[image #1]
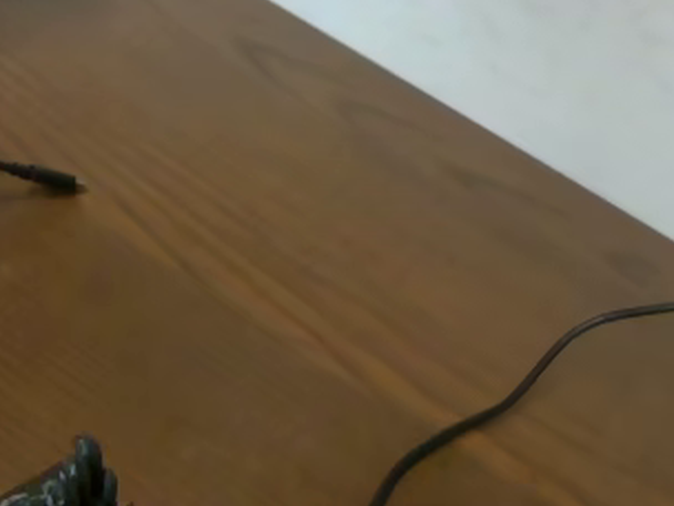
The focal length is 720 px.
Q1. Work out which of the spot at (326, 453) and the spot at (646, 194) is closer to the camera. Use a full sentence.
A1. In this photo, of the spot at (326, 453) and the spot at (646, 194), the one closer to the camera is the spot at (326, 453).

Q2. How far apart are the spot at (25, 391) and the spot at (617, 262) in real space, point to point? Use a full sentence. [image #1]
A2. The straight-line distance between the spot at (25, 391) and the spot at (617, 262) is 39.7 cm.

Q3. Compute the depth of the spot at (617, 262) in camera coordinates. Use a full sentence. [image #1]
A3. The depth of the spot at (617, 262) is 51.4 cm.

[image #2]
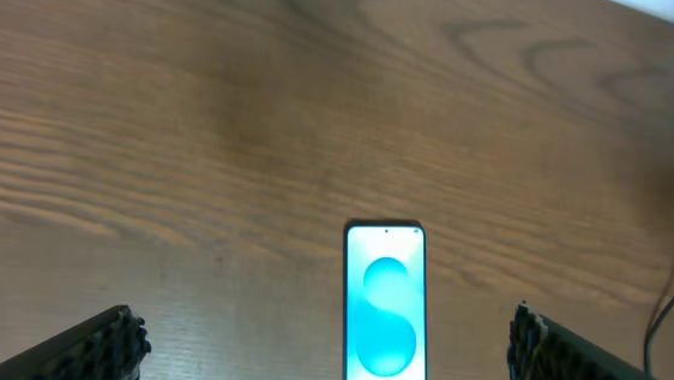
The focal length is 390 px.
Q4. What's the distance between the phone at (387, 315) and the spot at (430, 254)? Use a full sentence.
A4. The distance of the phone at (387, 315) from the spot at (430, 254) is about 7.2 cm.

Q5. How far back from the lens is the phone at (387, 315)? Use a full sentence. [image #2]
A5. Measured from the camera, the phone at (387, 315) is 33.9 cm away.

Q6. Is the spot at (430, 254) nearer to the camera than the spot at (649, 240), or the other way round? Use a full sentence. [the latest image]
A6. Of the spot at (430, 254) and the spot at (649, 240), the one nearer the lens is the spot at (430, 254).

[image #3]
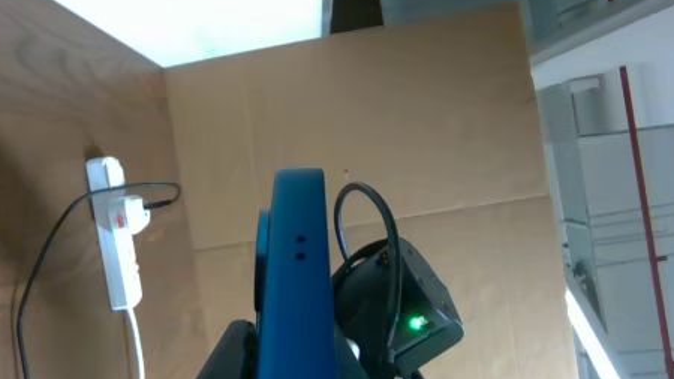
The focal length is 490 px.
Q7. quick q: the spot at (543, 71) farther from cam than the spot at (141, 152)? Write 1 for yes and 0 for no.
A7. 1

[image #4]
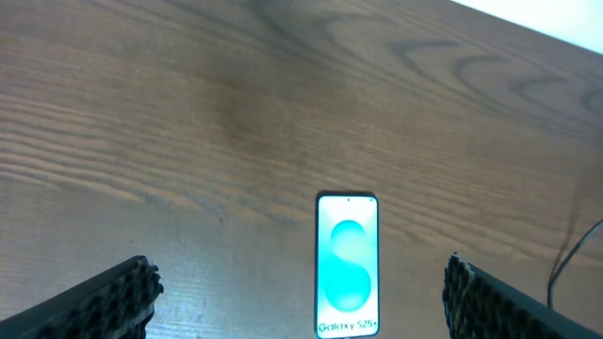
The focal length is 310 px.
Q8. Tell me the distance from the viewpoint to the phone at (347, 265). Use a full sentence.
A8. From where the picture was taken, the phone at (347, 265) is about 34.7 cm away.

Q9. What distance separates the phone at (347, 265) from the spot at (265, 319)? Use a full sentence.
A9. Going straight from the phone at (347, 265) to the spot at (265, 319) covers 10.7 cm.

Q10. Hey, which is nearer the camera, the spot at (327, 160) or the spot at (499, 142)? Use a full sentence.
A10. Of the spot at (327, 160) and the spot at (499, 142), the lower depth value goes to the spot at (327, 160).

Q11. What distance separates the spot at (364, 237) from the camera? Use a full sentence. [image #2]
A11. The spot at (364, 237) appears at a camera distance of 34.2 cm.

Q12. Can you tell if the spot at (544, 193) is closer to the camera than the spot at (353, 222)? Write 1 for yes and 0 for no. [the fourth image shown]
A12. 0

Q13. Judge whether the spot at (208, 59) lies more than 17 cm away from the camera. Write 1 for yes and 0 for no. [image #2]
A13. 1

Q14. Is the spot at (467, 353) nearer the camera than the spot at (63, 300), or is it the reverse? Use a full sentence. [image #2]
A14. Between the spot at (467, 353) and the spot at (63, 300), the lens is nearest to the spot at (63, 300).

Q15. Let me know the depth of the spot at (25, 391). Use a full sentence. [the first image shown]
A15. The z-distance from the camera to the spot at (25, 391) is 28.7 cm.

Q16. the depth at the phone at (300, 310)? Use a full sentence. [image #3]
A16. The camera depth at the phone at (300, 310) is 8.0 cm.

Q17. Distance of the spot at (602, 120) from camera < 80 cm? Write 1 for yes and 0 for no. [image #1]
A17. 1

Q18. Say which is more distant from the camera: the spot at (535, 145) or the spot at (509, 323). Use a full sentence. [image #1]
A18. Comparing how far the spot at (535, 145) and the spot at (509, 323) are from the camera, the farther is the spot at (535, 145).

